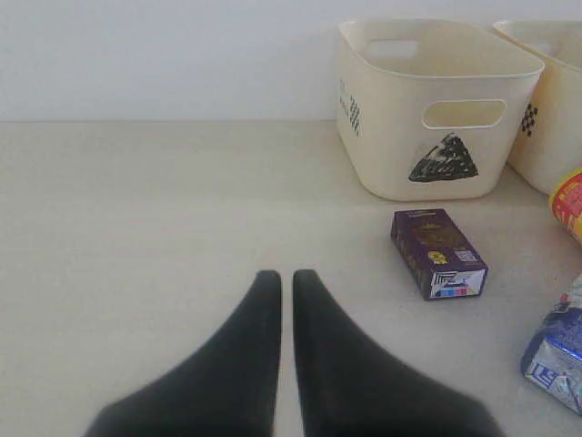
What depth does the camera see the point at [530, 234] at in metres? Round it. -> The distance from the camera to the point at [530, 234] is 0.45 metres.
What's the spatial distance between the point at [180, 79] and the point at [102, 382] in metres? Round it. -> The direct distance between the point at [180, 79] and the point at [102, 382] works out to 0.44 metres.
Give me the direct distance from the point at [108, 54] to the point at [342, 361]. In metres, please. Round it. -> The direct distance between the point at [108, 54] and the point at [342, 361] works out to 0.63 metres.
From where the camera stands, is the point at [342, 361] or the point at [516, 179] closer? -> For the point at [342, 361] versus the point at [516, 179], closer to the camera is the point at [342, 361].
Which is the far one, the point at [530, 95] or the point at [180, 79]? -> Looking at the point at [530, 95] and the point at [180, 79], the one further back is the point at [180, 79].
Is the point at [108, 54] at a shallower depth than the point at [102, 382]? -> no
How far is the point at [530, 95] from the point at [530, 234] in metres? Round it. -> The actual distance between the point at [530, 95] and the point at [530, 234] is close to 0.14 metres.
